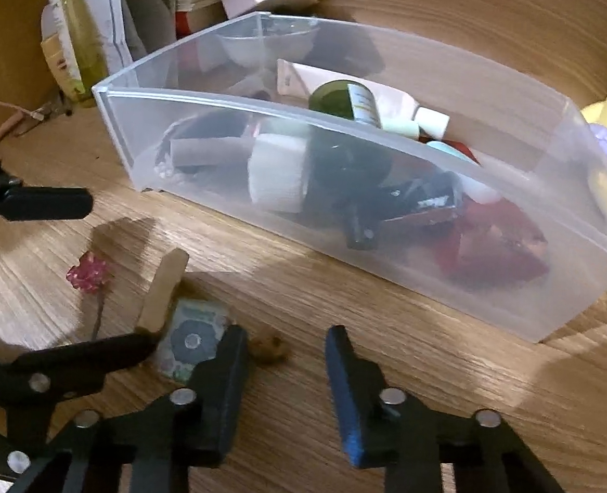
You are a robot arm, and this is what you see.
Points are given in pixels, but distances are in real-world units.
The direct distance between the point at column 100, row 35 and the point at column 515, row 228 works out to 15.2 in.
From where the picture was taken, the point at column 515, row 228 is about 3.4 in away.
Measured from the camera, the point at column 413, row 181 is 3.8 in away.
The point at column 337, row 462 and the point at column 100, row 35 differ in depth, and the closer of them is the point at column 337, row 462.
Along the depth axis, the point at column 185, row 211 lies beyond the point at column 513, row 334 by 1.9 in.
From where the picture was taken, the point at column 406, row 247 is about 4.8 in away.
In the real scene, the point at column 513, row 334 and the point at column 337, row 462 are separated by 4.0 in, point to point.
